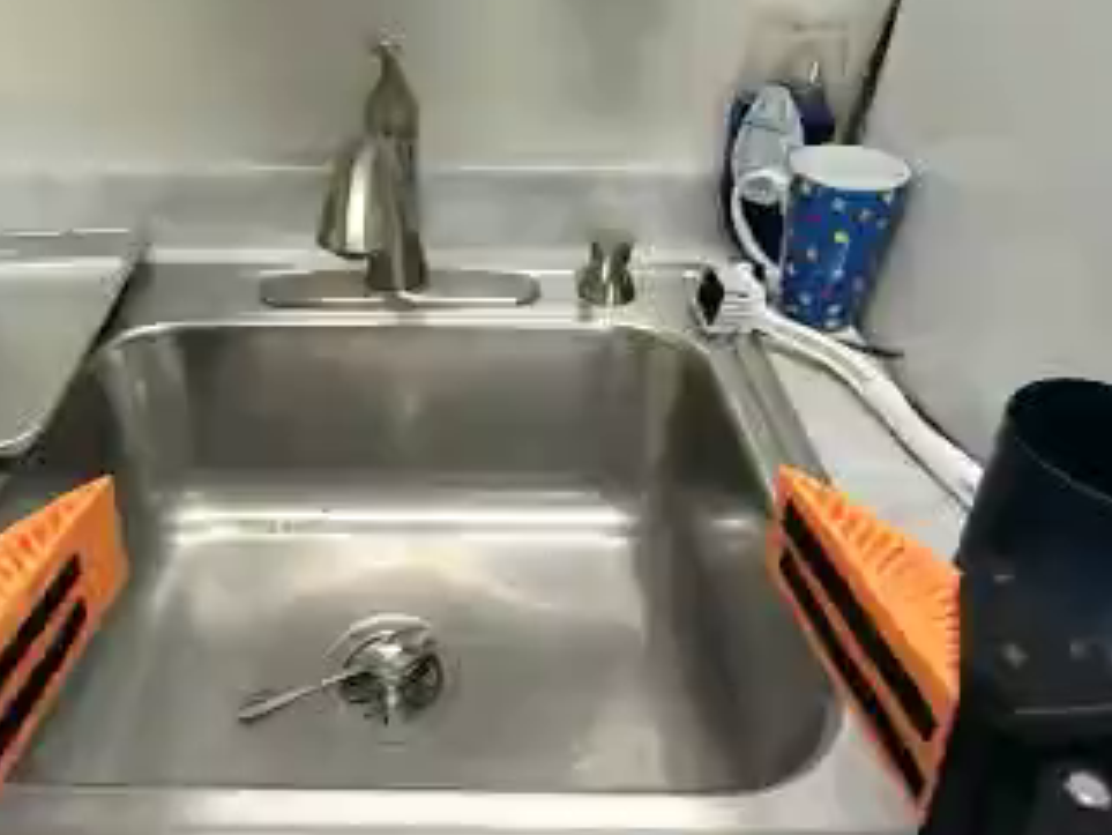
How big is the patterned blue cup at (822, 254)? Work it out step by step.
Real span: about 14.5 cm
Edges: (801, 319), (858, 148)
Span in the image = sqrt((858 - 801)^2 + (319 - 148)^2) = 180 px
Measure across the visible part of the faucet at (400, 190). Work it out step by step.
Real span: about 21.8 cm
Edges: (400, 53), (400, 303)
Span in the image = 303 - 53 = 250 px
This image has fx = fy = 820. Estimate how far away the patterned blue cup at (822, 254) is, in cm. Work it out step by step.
Distance = focal length * real span / span in the image = 820 * 14.5 / 180 = 66.1 cm
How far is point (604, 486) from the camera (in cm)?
78.2
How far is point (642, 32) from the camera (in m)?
0.743
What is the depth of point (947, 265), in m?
0.594
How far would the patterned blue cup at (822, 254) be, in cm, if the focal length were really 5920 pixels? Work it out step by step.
Distance = focal length * real span / span in the image = 5920 * 14.5 / 180 = 476.9 cm
